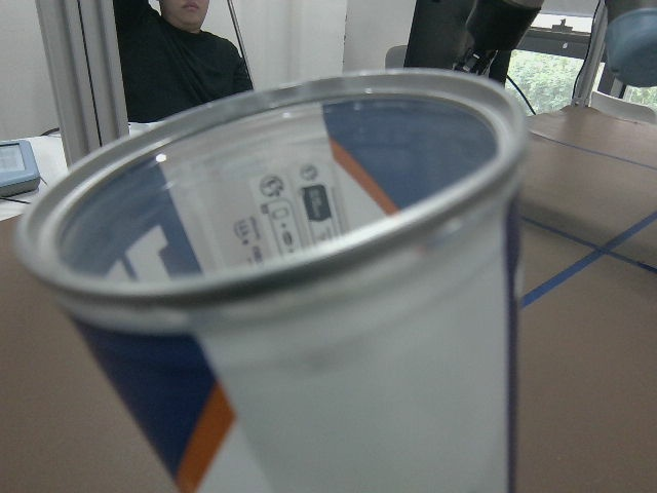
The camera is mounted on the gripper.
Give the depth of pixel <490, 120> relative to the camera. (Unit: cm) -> 14.1 cm.
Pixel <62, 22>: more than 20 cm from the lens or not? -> Yes.
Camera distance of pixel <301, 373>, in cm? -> 7.4 cm.
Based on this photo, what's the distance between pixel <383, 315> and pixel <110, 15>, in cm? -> 49.7 cm.
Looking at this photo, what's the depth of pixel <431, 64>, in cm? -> 101.2 cm.
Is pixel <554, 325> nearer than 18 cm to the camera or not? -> No.
